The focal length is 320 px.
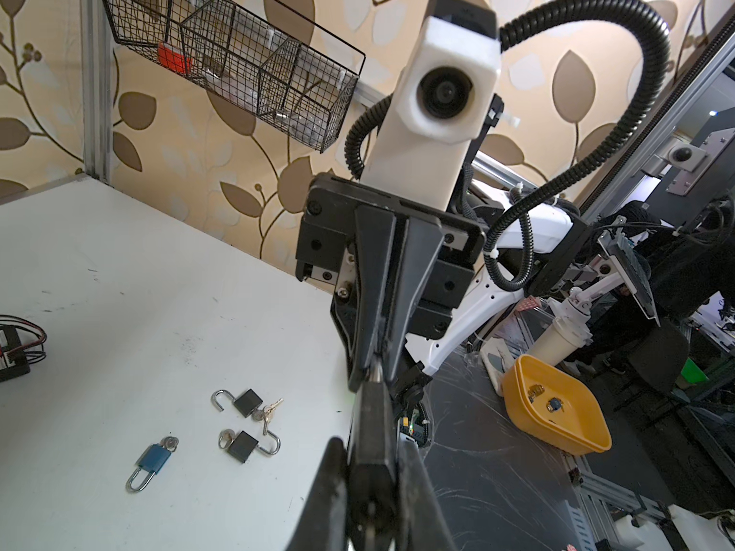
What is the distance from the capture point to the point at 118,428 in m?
0.407

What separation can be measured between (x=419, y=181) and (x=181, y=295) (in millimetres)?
571

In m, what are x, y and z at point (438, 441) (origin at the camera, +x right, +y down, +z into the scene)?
(0.134, 0.295, 0.598)

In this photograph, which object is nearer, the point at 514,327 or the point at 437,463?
the point at 437,463

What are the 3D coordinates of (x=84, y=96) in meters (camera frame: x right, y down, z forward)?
(-0.590, -0.348, 0.679)

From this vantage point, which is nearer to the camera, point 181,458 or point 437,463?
point 181,458

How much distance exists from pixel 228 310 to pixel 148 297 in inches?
5.17

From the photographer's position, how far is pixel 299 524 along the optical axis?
64 mm

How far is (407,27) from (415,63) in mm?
581

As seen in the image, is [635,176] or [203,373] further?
[635,176]

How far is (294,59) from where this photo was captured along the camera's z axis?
0.598m

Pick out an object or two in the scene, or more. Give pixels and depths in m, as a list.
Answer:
- blue padlock [153, 460]: 0.390 m

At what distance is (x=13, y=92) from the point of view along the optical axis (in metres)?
0.560

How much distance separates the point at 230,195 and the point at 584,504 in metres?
1.003

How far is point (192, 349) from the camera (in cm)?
52.7

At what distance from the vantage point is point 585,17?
0.119 m

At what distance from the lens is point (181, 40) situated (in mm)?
518

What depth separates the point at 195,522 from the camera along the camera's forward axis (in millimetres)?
372
